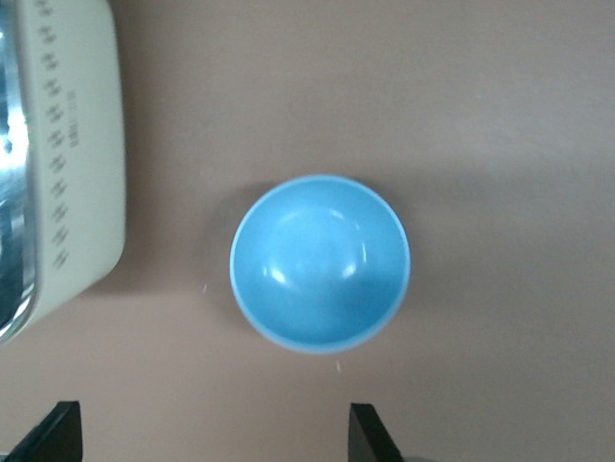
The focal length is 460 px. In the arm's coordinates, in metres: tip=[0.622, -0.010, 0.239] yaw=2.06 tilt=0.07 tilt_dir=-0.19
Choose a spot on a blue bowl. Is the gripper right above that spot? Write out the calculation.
Blue bowl: pixel (318, 261)
Where the gripper would land: (240, 305)
Error right in the picture ~ 0.062 m
Error up in the picture ~ 0.028 m
Picture right, in the arm's axes = (cos(yaw), sin(yaw)) = (cos(2.06), sin(2.06)) = (-0.470, 0.883)
Picture up, in the arm's axes = (-sin(yaw), cos(yaw)) = (-0.883, -0.470)
Move = error right * picture right + error up * picture up = 0.062 * (-0.470, 0.883) + 0.028 * (-0.883, -0.470) = (-0.054, 0.042) m
Goal = tip + move = (0.622, -0.010) + (-0.054, 0.042) = (0.568, 0.032) m
Length of the move = sqrt((-0.054)**2 + 0.042**2) = 0.068 m
Lined up (within 0.02 m)? 0.068 >= 0.02, so no
